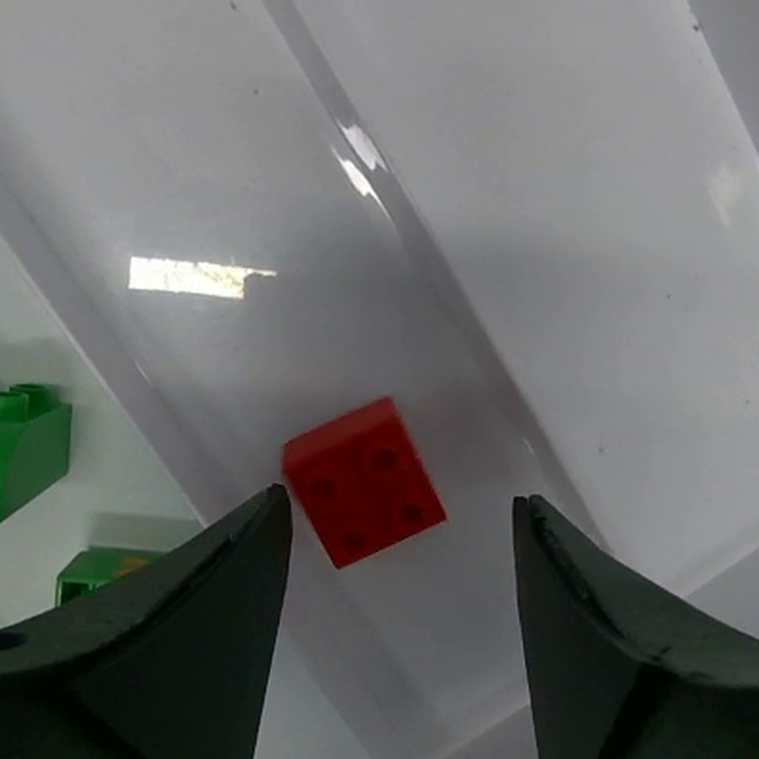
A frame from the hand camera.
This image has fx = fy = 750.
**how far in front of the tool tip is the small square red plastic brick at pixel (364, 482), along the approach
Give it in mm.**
22 millimetres.

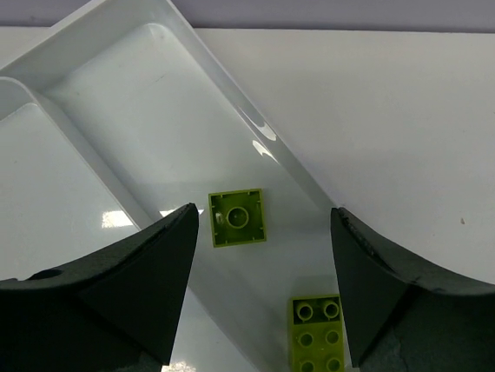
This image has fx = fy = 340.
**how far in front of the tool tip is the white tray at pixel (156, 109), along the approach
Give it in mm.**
90 millimetres.

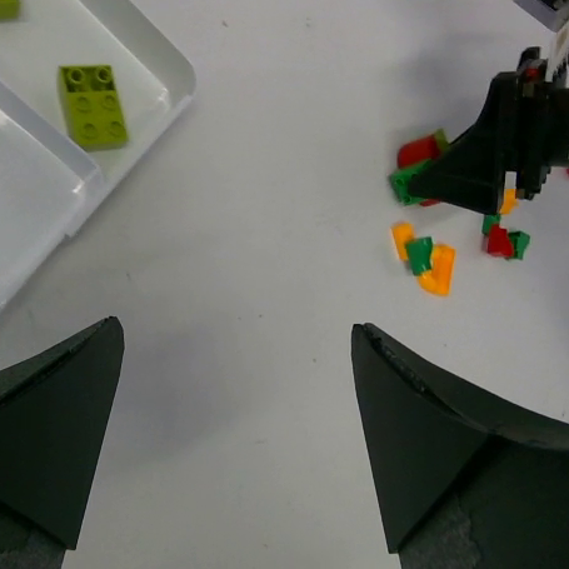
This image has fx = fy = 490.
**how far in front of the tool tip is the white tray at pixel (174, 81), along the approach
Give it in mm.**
224 millimetres.

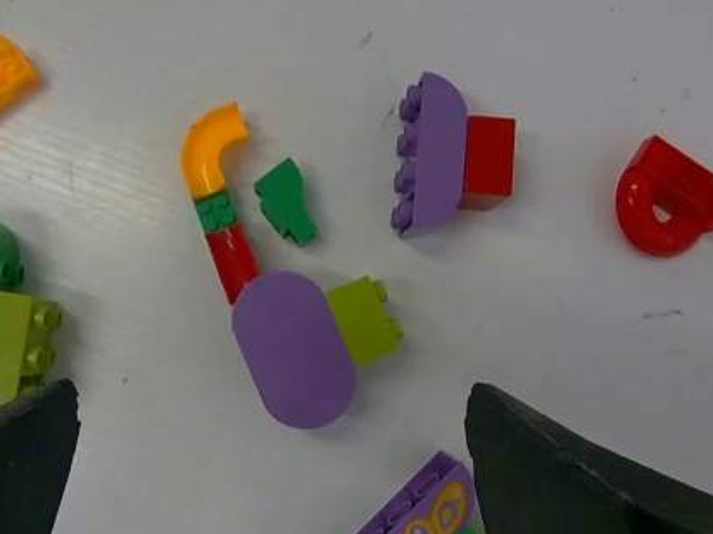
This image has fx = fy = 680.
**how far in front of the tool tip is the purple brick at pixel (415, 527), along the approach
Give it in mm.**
23 millimetres.

